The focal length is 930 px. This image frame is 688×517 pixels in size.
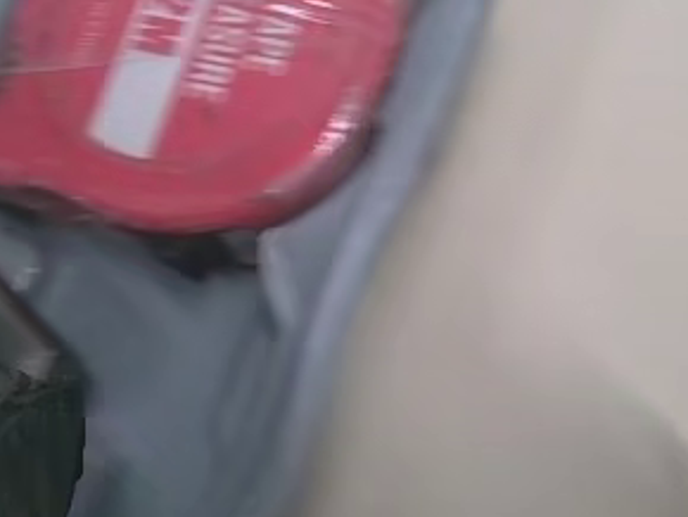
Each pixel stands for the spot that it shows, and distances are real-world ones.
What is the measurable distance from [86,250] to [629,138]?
7.5 cm

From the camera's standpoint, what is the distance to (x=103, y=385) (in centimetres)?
12.1

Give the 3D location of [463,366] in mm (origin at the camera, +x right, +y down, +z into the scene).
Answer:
(15, 14, 118)

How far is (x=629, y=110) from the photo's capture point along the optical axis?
125 mm

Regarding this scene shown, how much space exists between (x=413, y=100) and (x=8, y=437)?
0.210ft

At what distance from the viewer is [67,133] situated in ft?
0.405

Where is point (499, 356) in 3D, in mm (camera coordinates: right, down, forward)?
(19, 12, 117)

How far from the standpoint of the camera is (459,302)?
0.396 ft

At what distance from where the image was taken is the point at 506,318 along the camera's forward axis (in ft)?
0.390

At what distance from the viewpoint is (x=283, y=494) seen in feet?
0.346

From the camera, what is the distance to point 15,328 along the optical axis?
124 millimetres

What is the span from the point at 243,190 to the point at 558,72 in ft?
0.155

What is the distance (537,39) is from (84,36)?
0.062m

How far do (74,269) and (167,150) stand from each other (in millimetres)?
23

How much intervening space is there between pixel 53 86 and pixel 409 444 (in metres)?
0.067

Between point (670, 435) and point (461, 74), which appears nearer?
point (670, 435)

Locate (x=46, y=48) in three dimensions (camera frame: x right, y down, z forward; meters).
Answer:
(-0.041, -0.029, 0.130)

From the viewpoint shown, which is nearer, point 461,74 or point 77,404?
point 77,404

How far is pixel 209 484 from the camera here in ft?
0.360

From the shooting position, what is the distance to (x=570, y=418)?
0.113 m
